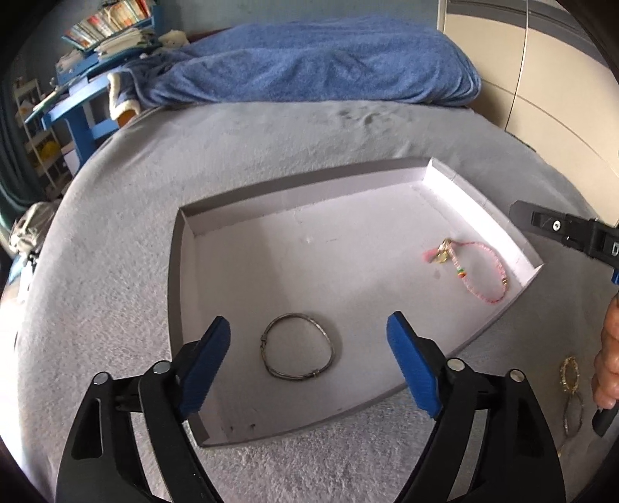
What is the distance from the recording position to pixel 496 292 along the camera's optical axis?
0.540 feet

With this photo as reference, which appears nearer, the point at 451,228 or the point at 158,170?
the point at 451,228

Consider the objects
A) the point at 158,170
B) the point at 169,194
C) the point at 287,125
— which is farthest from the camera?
the point at 287,125

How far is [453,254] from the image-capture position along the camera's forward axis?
0.175m

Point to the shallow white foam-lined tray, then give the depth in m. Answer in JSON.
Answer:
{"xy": [186, 271], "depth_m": 0.165}

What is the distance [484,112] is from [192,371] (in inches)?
70.55

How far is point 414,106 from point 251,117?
53.9cm

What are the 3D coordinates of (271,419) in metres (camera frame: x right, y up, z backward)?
(-0.022, -0.095, -0.113)

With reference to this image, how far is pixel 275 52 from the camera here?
1.862 ft

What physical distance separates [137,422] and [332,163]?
1.146ft

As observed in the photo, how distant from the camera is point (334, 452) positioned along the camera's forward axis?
0.100m

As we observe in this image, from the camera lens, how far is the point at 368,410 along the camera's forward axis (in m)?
0.117

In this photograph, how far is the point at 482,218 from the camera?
0.678 feet

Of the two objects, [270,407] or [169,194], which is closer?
[270,407]

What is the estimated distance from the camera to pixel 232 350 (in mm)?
141

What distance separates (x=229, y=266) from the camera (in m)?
0.187

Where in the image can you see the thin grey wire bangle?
[298,346]

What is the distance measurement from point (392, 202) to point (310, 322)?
158 mm

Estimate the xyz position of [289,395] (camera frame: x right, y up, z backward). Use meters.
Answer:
(-0.012, -0.083, -0.124)
